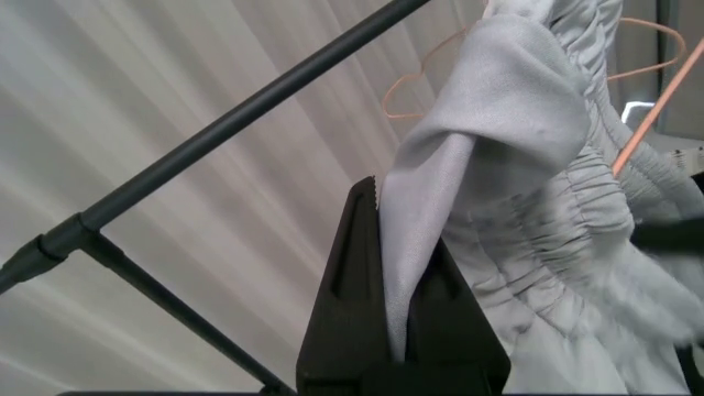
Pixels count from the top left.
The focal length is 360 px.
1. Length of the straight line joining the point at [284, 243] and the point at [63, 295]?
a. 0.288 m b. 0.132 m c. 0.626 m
c
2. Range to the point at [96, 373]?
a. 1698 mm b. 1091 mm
b
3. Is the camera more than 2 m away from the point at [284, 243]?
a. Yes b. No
b
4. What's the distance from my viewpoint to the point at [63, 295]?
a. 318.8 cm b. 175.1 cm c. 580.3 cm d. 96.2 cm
d
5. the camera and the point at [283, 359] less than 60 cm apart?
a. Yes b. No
b
